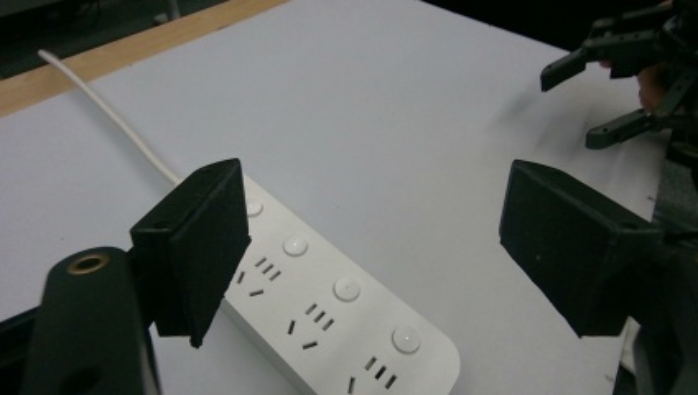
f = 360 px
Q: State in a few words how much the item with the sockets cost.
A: Can't tell from the photo.
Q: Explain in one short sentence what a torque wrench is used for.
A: A torque wrench is used to tighten a bolt or nut to a set torque.
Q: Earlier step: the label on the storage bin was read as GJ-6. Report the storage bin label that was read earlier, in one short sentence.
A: The storage bin label was read as GJ-6.
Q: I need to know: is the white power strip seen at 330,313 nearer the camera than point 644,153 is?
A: yep
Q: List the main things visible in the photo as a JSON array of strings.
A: ["white power strip", "white cable", "pale tabletop with a wooden edge", "black gripper jaws", "black jointed mechanical fingers"]
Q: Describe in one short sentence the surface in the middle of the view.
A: It is a smooth, pale tabletop with a light wooden edge.
